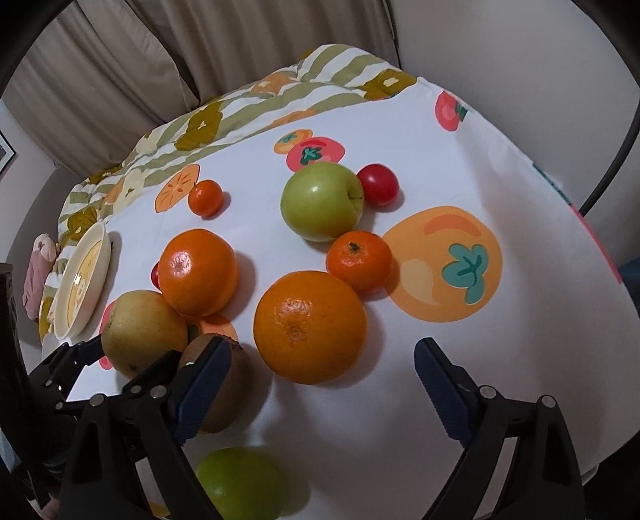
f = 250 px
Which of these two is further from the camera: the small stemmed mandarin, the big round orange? the small stemmed mandarin
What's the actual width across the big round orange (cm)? around 6 centimetres
